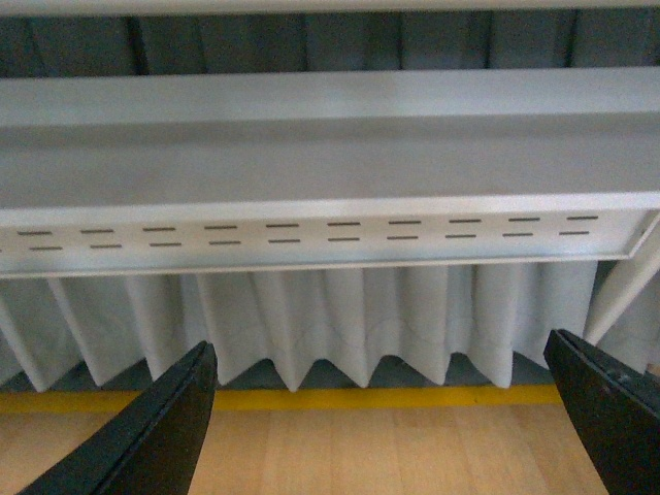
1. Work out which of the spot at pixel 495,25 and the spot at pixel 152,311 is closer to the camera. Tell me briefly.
The spot at pixel 495,25, by the look of it.
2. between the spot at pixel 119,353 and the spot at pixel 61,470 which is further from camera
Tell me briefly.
The spot at pixel 119,353 is the more distant one.
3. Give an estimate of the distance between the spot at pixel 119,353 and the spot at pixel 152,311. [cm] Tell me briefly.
Just about 9.9 centimeters.
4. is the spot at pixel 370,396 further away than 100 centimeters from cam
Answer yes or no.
No
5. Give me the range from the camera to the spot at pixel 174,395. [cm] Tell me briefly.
The spot at pixel 174,395 sits about 7.9 centimeters away.
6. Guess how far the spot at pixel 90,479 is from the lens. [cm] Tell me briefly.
About 6.1 centimeters.
